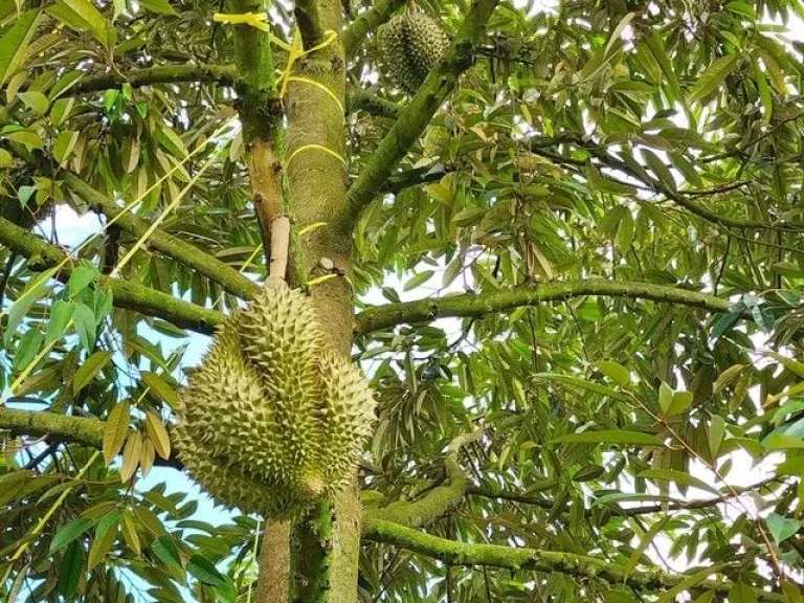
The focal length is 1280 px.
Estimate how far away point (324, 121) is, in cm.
205.5
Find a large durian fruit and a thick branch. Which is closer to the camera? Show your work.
Large durian fruit: at (272, 409), depth ≈ 146.3 cm
Thick branch: at (527, 558), depth ≈ 172.5 cm
Depths: 146.3 < 172.5
Closer: large durian fruit
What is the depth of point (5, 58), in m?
1.29
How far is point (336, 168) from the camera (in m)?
1.99
